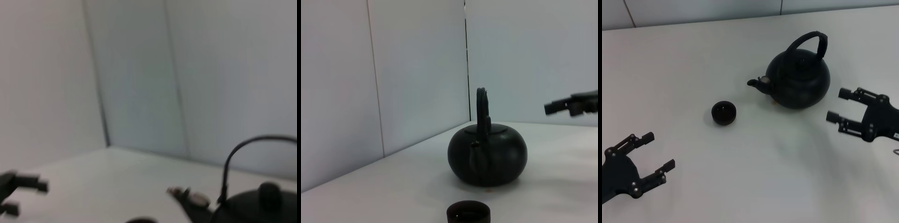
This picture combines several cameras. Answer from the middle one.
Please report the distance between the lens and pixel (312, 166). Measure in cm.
Approximately 52.3 centimetres.
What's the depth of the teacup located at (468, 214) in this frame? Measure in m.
The teacup located at (468, 214) sits about 0.347 metres away.
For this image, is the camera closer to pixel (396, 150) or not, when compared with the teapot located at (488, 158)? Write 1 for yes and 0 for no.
0
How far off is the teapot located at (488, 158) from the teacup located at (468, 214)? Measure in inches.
About 4.1 inches apart.
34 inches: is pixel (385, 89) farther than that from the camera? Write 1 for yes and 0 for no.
0
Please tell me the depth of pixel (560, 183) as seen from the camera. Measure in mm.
The depth is 452 millimetres.
